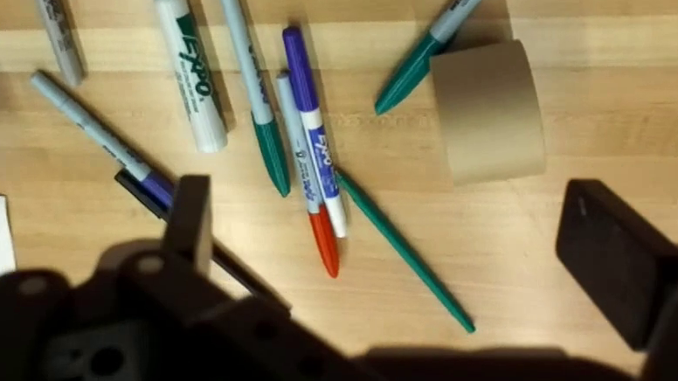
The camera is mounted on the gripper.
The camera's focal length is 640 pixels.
Tell me how long the brown tape roll located at <487, 102> is, end to end. About 0.061 m.
The green Expo marker located at <266, 128> or the brown tape roll located at <487, 102>: which one is nearer the camera? The brown tape roll.
The brown tape roll located at <487, 102>: how wide? About 0.041 m.
